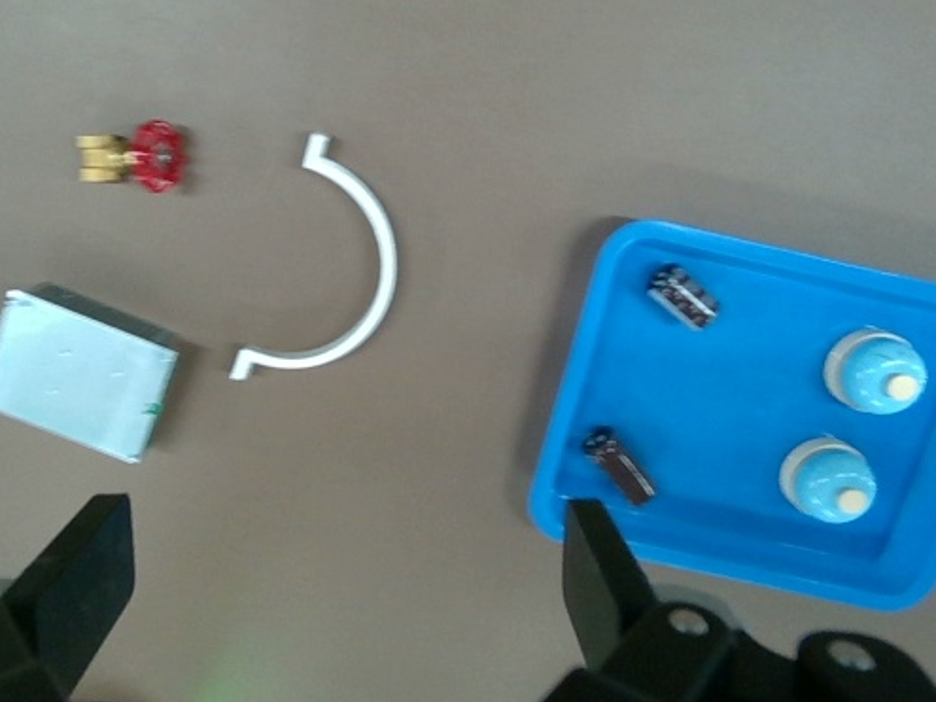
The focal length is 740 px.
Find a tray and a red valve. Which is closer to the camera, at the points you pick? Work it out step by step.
Tray: pixel (710, 403), depth ≈ 58.0 cm
Red valve: pixel (157, 146), depth ≈ 51.7 cm
Depths: 51.7 < 58.0
Answer: red valve
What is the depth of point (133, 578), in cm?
15.6
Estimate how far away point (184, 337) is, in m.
0.582
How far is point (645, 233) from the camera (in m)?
0.525
